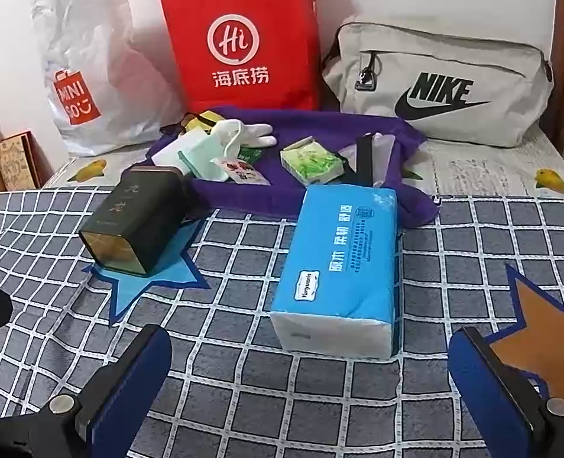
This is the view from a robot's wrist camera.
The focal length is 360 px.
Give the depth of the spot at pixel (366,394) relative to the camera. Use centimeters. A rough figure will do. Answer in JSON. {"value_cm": 25}
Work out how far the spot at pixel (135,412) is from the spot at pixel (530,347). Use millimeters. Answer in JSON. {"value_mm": 297}
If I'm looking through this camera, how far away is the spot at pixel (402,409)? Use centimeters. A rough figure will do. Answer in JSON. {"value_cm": 22}
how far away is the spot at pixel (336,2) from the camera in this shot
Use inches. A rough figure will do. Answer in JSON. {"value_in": 22}
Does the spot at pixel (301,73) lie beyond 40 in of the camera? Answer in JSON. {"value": false}
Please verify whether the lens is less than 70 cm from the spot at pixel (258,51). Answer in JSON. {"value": true}
